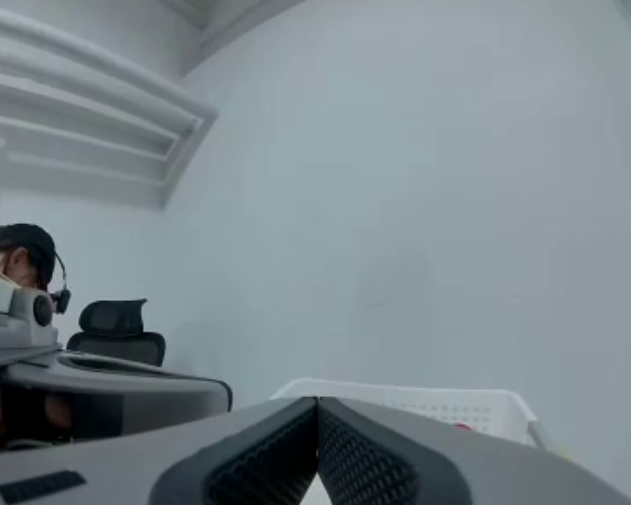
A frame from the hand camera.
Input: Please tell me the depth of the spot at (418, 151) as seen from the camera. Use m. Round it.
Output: Maybe 0.82 metres.
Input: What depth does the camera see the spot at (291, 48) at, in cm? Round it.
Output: It's roughly 107 centimetres from the lens.
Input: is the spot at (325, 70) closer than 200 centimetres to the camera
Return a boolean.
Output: True
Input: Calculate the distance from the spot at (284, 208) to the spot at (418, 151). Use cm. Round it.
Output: It's about 55 centimetres.
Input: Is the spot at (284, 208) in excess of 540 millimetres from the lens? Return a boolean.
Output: True
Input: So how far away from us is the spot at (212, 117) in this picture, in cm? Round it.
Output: Close to 128 centimetres.
